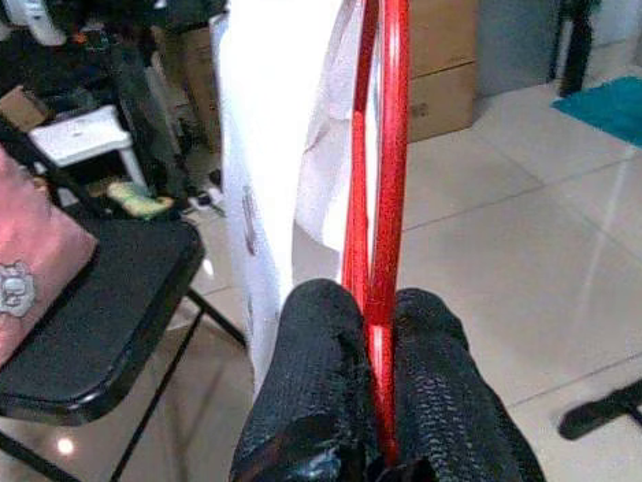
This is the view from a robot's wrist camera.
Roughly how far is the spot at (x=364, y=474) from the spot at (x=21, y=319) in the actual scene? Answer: 83.5cm
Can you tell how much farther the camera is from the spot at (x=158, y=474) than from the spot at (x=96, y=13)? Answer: 65.8cm
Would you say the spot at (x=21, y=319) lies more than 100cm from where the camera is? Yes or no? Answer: no
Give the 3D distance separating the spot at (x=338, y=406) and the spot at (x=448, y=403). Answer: 1.3cm
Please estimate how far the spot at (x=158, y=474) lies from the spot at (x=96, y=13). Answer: 88.3cm
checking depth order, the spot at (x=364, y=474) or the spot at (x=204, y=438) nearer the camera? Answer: the spot at (x=364, y=474)
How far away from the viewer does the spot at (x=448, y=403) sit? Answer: 6.5cm
